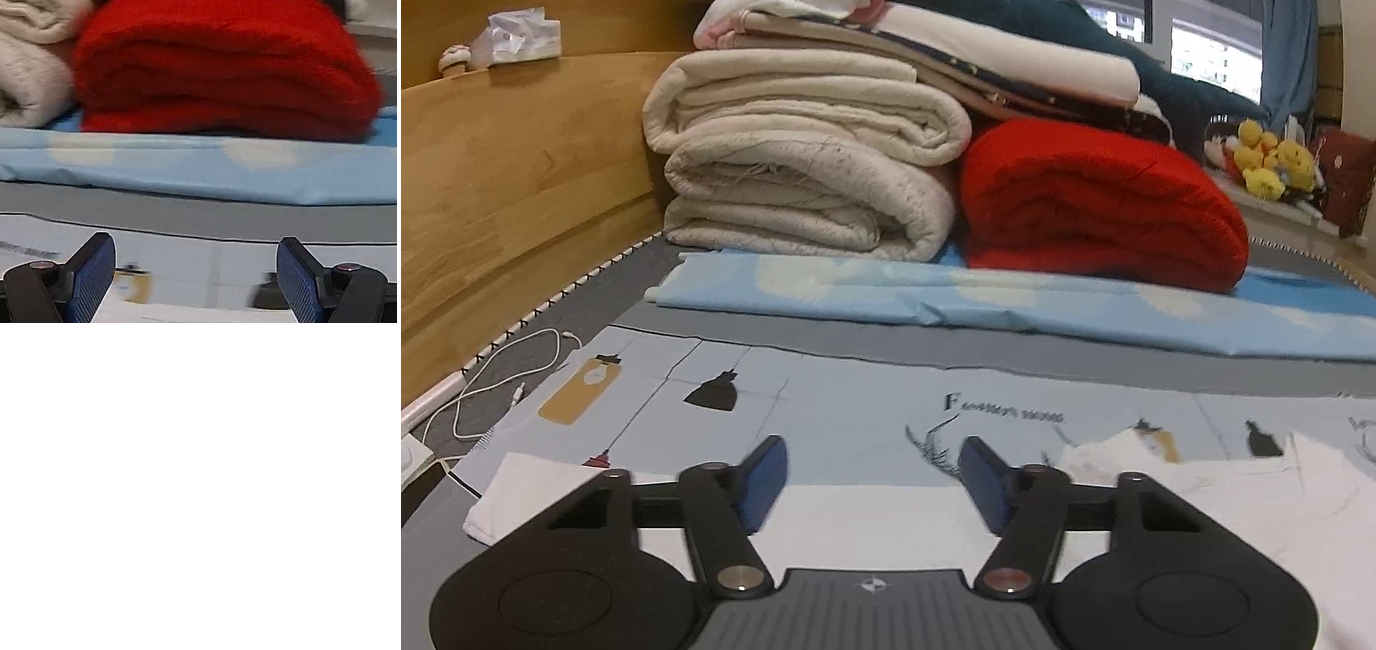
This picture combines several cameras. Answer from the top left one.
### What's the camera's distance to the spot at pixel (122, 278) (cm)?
50.0cm.

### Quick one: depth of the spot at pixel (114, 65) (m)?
0.786m.

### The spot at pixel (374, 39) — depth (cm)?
122.0cm.

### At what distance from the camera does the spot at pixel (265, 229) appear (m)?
0.595m.

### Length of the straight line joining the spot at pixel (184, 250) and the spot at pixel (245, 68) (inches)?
13.7in.

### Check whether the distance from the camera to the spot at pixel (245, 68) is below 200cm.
Yes.

